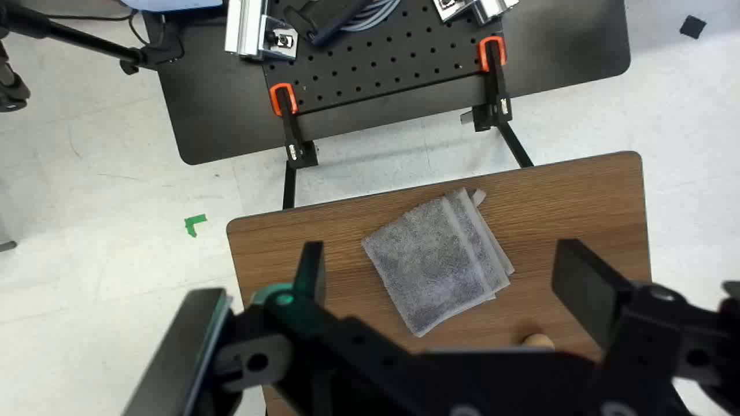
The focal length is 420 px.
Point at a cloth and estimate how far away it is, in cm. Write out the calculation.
Position in the image: (435, 252)
Edge pixels: (386, 288), (492, 232)
Span in pixels = √((492 - 386)² + (288 - 232)²) = 120 px
Physical span ≈ 18.2 cm
Depth = focal length · physical span / span in pixels = 420 · 18.2 / 120 = 63.7 cm
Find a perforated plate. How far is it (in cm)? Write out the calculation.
Position in the image: (414, 52)
Edge pixels: (266, 78), (499, 23)
Span in pixels = √((499 - 266)² + (78 - 23)²) = 239 px
Physical span ≈ 34.5 cm
Depth = focal length · physical span / span in pixels = 420 · 34.5 / 239 = 60.6 cm
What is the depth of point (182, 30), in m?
0.628
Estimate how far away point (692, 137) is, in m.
1.280
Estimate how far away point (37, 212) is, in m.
1.405
